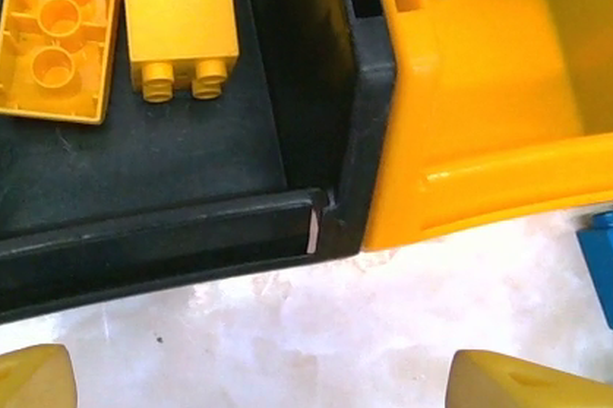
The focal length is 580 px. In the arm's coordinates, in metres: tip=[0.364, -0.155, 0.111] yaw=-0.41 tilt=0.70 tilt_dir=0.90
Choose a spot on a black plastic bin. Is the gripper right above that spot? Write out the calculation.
Black plastic bin: pixel (135, 250)
Going straight down, the gripper lands at: (196, 336)
Offset right in the picture ≈ -0.021 m
Offset up in the picture ≈ 0.025 m
Picture right, in the arm's axes = (cos(yaw), sin(yaw)) = (cos(-0.41), sin(-0.41)) = (0.917, -0.399)
Picture up, in the arm's axes = (-sin(yaw), cos(yaw)) = (0.399, 0.917)
Move = offset right · picture right + offset up · picture up = -0.021 · (0.917, -0.399) + 0.025 · (0.399, 0.917) = (-0.009, 0.031) m
Goal = tip + move = (0.364, -0.155) + (-0.009, 0.031) = (0.355, -0.124) m
Distance to move = √((-0.009)² + 0.031²) = 0.032 m
Lined up (within 0.02 m)? 0.032 ≥ 0.02, so no
